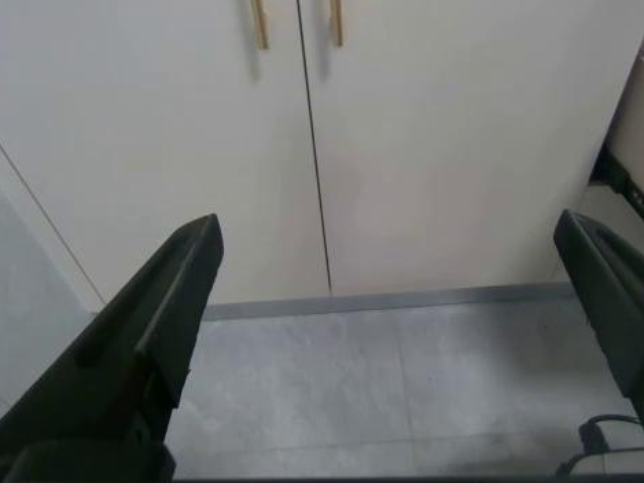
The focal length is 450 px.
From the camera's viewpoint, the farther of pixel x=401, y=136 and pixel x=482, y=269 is pixel x=482, y=269.
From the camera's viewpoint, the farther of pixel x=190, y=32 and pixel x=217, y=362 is pixel x=217, y=362.
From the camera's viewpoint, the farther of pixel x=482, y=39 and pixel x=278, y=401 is pixel x=278, y=401.
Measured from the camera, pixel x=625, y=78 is 54 cm away.
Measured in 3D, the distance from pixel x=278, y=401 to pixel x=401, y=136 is 50 cm.
